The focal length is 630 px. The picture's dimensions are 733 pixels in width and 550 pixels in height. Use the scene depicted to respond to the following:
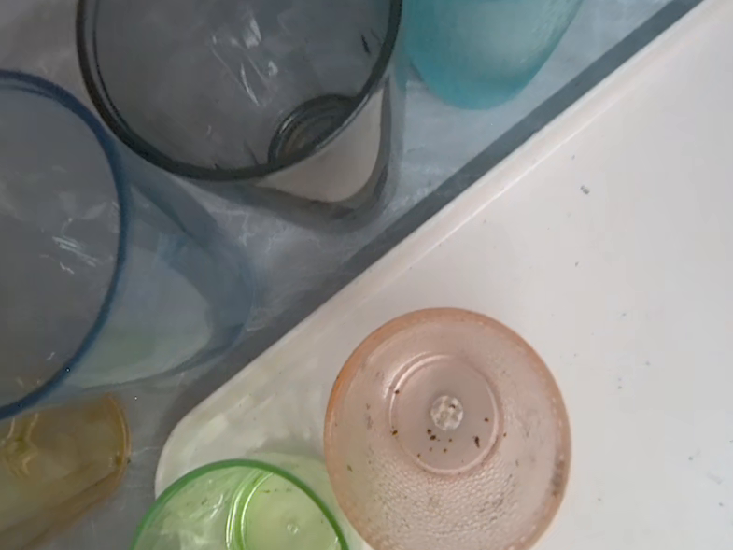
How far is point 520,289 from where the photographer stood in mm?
269

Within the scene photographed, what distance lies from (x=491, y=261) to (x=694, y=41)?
128mm

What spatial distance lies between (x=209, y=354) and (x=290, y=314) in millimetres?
40

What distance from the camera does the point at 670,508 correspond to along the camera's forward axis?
0.253 metres

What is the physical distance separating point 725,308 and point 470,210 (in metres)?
0.111

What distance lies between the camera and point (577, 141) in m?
0.272

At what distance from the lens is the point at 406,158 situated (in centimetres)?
28.6

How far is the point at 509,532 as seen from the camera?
0.187 metres

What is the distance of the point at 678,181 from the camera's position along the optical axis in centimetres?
26.4

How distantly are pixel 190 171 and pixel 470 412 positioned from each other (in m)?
0.104

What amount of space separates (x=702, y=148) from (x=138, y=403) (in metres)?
0.270

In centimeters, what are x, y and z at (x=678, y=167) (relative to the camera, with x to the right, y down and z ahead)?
(13.3, -4.4, 26.5)

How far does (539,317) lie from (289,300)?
110 mm

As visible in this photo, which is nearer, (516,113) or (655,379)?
(655,379)

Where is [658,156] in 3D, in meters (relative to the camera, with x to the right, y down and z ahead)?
(0.126, -0.048, 0.267)

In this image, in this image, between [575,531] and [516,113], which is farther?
[516,113]

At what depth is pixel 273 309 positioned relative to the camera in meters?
0.287

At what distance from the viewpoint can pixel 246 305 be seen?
272 millimetres

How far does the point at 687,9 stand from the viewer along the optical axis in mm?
275

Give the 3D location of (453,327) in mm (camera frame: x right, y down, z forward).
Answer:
(27, 14, 194)
